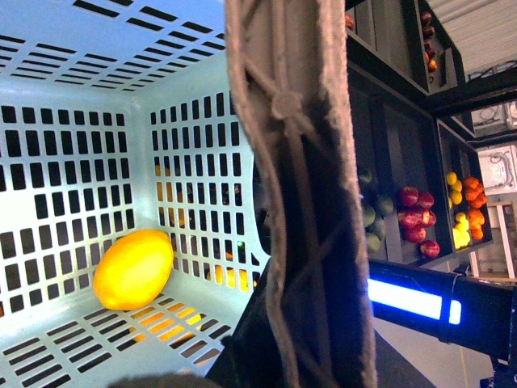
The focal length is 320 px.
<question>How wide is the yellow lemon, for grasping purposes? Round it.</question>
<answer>8 centimetres</answer>
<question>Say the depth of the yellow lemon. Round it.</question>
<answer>30 centimetres</answer>
